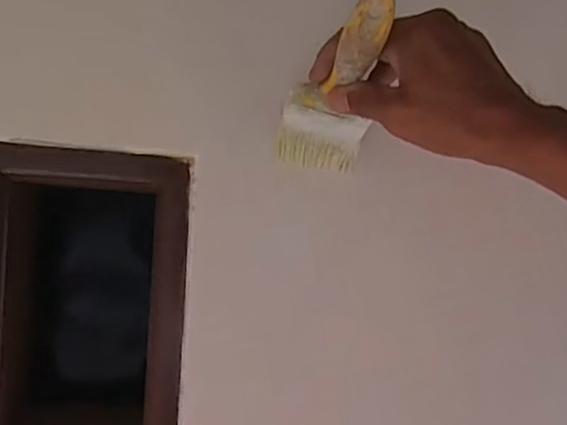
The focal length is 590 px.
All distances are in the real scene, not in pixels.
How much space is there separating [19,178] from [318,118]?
0.752 ft

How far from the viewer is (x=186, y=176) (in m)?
0.458

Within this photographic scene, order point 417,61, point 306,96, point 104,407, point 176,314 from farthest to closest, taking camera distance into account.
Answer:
point 104,407
point 176,314
point 306,96
point 417,61

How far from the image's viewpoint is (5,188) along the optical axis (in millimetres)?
446

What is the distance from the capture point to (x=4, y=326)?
1.490 feet

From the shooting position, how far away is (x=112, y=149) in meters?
0.454

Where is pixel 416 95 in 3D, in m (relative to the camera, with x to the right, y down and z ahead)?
(0.076, -0.067, 0.332)

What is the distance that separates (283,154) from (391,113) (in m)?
0.137

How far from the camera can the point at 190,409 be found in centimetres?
46.3

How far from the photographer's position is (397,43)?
1.073 feet

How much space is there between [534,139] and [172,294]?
0.287 meters

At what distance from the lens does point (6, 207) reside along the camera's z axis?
0.447 metres

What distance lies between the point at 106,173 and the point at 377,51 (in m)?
0.237

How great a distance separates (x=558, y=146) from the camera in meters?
0.284

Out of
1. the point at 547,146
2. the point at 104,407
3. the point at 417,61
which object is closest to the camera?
the point at 547,146

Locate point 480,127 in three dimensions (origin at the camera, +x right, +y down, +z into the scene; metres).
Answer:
(0.108, -0.046, 0.316)

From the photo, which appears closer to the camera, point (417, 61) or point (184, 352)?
point (417, 61)

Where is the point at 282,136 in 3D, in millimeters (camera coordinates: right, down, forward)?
(-1, -59, 461)

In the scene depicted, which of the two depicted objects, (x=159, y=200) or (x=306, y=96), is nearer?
(x=306, y=96)

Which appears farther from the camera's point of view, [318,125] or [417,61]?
[318,125]

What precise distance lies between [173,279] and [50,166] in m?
0.125

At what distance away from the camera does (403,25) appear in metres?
0.320
